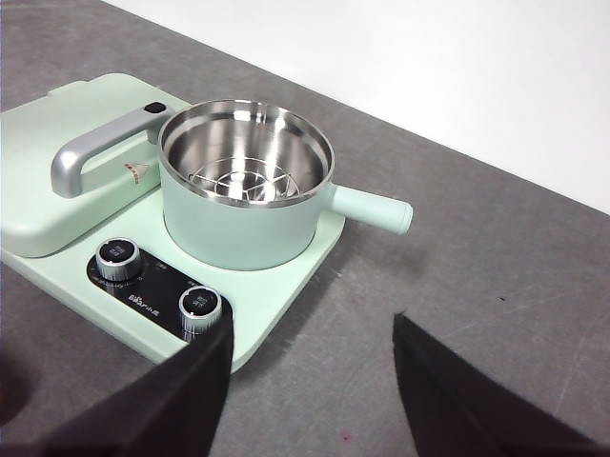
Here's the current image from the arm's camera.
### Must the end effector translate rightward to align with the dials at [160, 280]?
No

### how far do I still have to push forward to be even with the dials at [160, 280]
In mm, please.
Roughly 221 mm

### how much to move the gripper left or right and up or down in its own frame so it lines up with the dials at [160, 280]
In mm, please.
129 mm to the left; 102 mm down

